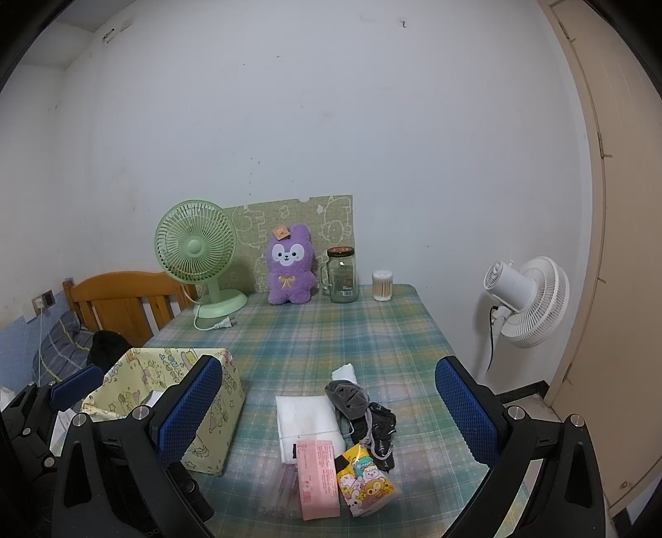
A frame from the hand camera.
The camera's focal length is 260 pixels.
whats closer to the camera the desk @ (331, 331) or the folded white cloth @ (309, 417)
Tell me briefly.
The nearer one is the folded white cloth.
Estimate the camera's range to the spot at (320, 97). Use inches. Tell me briefly.
Approximately 24 inches.
Of the spot at (271, 357) and the spot at (392, 318), which is a longer way from the camera? Tell me briefly.
Probably the spot at (392, 318).
In this picture, how far from the camera is the spot at (392, 103) in inches? Tell me briefly.
24 inches, roughly.
I'd like the distance from the camera to the spot at (359, 174). Use inches. Tell me briefly.
I'd say 27 inches.
Compute the depth of the spot at (387, 178) in camera coordinates. Use inches. Tell me briefly.
It's about 27 inches away.
